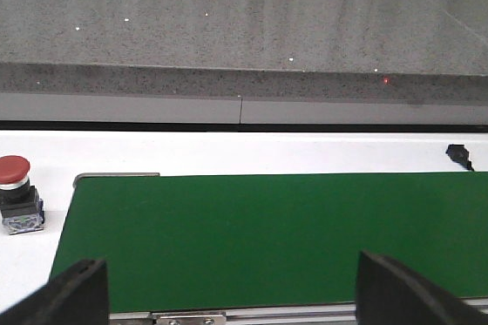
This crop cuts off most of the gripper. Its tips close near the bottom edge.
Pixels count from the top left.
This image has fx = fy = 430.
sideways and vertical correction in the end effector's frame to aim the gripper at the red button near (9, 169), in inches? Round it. 8 to the left, 2 down
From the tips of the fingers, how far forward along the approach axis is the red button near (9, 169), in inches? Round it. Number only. 11
